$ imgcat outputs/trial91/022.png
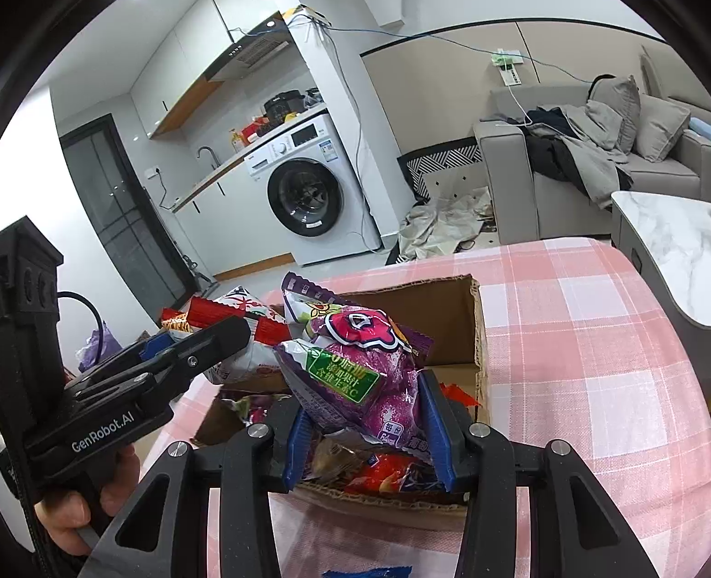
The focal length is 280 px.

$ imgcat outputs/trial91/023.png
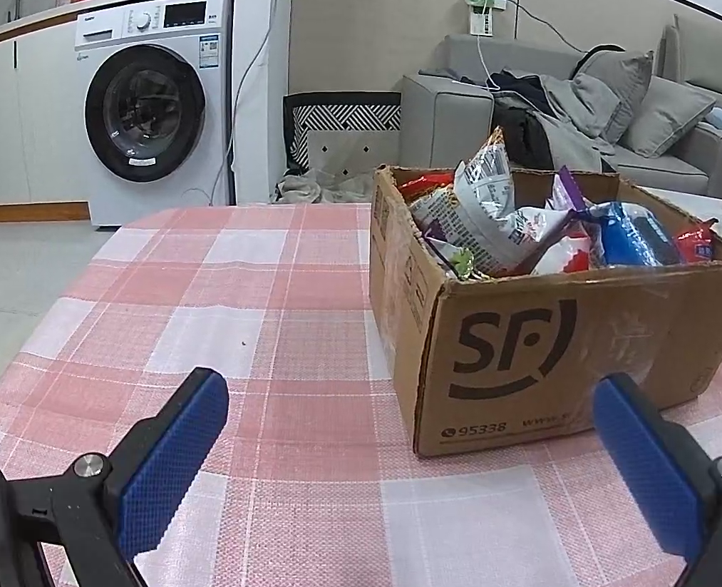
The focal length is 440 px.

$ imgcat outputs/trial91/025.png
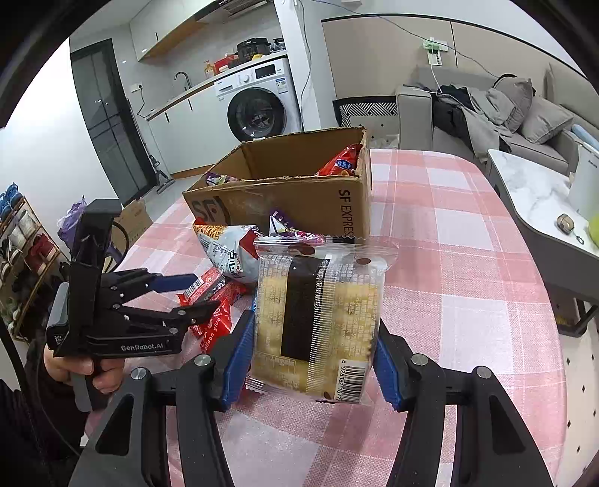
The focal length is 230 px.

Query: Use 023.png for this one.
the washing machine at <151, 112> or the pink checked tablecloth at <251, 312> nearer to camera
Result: pink checked tablecloth
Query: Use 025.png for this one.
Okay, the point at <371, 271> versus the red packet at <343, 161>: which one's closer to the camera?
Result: point at <371, 271>
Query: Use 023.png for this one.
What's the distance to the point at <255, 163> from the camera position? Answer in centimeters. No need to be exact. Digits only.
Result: 192
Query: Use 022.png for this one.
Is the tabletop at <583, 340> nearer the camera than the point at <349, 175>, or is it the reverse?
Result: tabletop at <583, 340>
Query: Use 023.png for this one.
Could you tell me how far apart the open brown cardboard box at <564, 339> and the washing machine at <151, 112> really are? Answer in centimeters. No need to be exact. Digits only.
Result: 220
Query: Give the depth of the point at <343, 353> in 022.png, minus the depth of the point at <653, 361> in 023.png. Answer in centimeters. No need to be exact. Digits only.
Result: -14
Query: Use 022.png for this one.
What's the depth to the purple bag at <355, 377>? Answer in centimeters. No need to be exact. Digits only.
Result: 9
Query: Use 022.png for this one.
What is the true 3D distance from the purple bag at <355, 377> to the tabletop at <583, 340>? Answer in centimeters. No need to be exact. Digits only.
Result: 32
